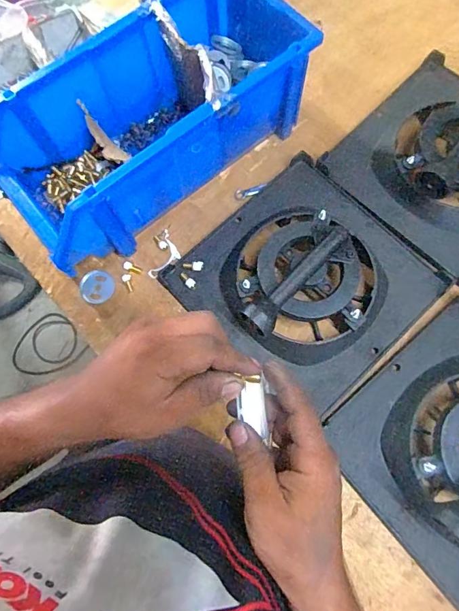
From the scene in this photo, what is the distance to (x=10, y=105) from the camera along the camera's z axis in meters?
0.52

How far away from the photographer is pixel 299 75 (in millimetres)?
551

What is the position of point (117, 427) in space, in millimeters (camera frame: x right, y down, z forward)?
(-74, 80, 280)

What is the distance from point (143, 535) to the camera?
0.26 metres

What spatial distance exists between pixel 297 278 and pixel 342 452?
0.23 metres

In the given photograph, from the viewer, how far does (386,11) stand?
2.438 feet

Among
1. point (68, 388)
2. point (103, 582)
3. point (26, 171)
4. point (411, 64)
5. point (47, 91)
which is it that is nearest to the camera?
point (103, 582)

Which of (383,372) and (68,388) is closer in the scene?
(68,388)

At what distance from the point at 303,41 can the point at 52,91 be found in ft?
1.10

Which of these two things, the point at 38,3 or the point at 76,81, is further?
the point at 38,3

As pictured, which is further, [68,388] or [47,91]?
[47,91]

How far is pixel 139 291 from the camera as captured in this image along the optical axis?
2.045ft

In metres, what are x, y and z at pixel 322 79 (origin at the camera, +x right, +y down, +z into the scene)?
(0.163, -0.396, 0.706)

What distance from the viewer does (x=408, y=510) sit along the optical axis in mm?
526

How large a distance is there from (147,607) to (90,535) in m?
0.05

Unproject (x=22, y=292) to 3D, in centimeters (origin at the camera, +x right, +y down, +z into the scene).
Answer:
(-73.0, -4.9, 147.1)

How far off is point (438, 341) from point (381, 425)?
143 mm

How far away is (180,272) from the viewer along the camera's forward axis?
0.60m

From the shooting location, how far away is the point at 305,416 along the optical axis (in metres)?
0.28

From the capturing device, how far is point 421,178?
60.0cm

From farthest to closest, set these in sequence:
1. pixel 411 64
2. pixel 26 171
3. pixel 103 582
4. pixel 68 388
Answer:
pixel 411 64, pixel 26 171, pixel 68 388, pixel 103 582

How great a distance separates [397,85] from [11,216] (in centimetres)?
68.0

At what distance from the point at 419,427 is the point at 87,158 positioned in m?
0.62
